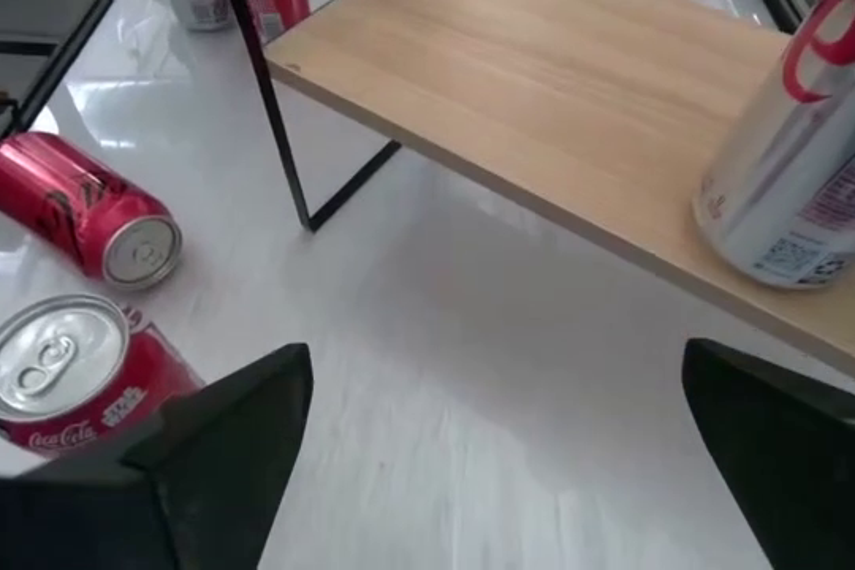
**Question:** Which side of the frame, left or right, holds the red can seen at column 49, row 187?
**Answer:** Left.

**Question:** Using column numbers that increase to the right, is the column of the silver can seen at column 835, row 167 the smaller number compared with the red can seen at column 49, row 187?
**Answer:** No.

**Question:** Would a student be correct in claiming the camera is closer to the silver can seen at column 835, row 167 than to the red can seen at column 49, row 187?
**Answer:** Yes.

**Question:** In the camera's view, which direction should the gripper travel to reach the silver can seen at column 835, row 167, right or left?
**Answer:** Right.

